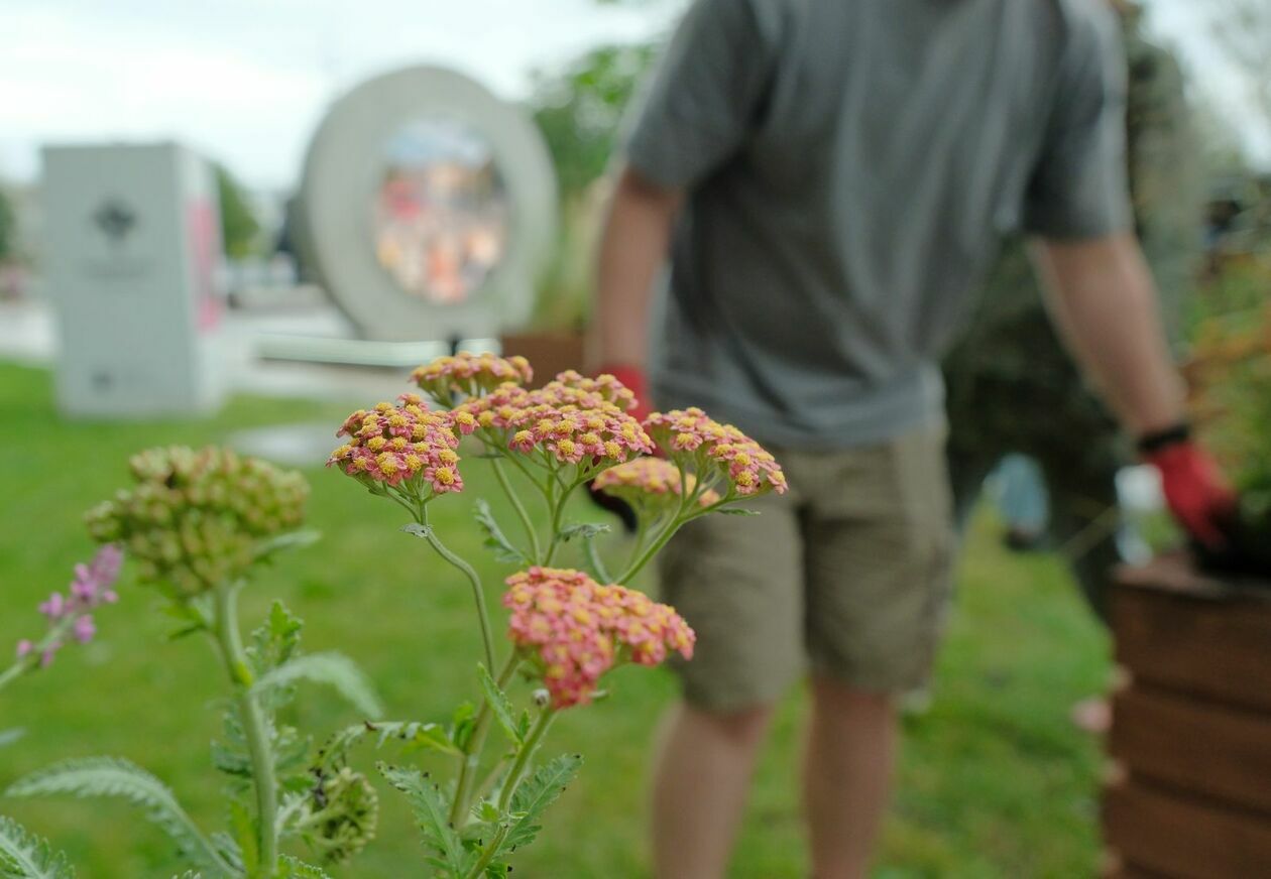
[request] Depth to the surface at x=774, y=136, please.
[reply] 2.32 m.
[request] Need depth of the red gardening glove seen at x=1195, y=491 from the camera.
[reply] 2.46 m.
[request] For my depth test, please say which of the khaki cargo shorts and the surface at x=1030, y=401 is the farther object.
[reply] The surface at x=1030, y=401.
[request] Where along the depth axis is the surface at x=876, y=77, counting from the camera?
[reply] 2.32 m.
